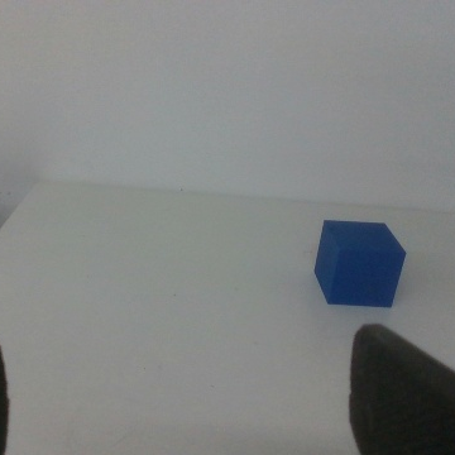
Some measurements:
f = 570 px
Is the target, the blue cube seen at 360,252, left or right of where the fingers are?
For the blue cube seen at 360,252, it's right.
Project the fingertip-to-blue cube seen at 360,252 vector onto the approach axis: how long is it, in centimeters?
It's 30.3 cm.
